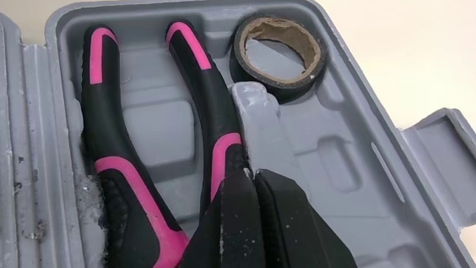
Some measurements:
[request] Would a ruler show the dark tape roll as wider than 0.8 inches?
[reply] Yes.
[request] Give the depth of the dark tape roll relative to the camera.
[reply] ~5.9 inches.
